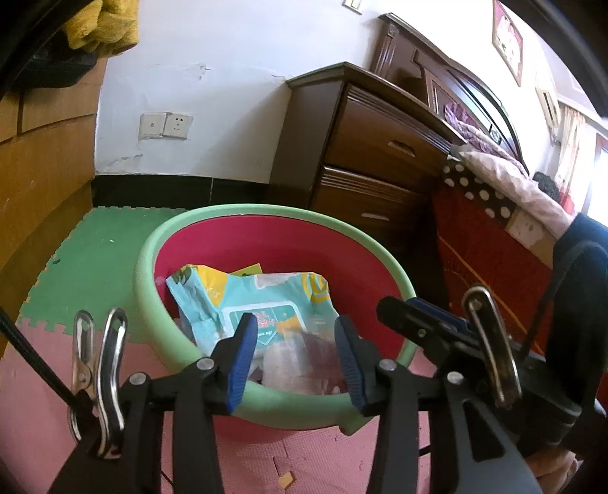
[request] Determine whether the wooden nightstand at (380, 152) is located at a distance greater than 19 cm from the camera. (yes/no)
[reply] yes
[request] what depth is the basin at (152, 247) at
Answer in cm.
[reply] 14.7
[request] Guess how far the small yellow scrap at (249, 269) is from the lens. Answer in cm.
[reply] 30.9
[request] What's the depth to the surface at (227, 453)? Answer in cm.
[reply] 23.0
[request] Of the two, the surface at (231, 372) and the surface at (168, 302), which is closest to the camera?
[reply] surface at (231, 372)
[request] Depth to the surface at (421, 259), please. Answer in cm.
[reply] 66.4
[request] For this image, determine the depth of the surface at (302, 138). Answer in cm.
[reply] 54.6
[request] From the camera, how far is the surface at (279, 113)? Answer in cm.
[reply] 68.0
